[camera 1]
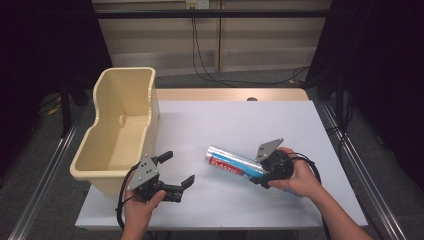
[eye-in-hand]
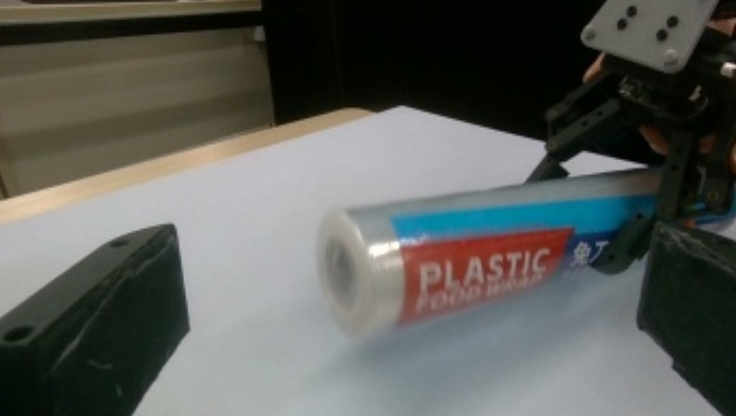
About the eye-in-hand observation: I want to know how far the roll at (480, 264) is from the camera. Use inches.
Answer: about 8.5 in
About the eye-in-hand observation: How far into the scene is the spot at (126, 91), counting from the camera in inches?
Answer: about 59.3 in
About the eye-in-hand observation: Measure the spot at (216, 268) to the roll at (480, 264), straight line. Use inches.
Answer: about 7.6 in
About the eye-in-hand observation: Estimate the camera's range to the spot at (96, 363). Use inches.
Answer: about 2.4 in
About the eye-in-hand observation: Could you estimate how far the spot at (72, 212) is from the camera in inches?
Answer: about 15.3 in
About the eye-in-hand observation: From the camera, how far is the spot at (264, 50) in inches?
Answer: about 72.9 in
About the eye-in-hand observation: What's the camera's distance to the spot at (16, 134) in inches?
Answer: about 51.8 in
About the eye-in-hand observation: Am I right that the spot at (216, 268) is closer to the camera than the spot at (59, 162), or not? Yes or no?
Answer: yes
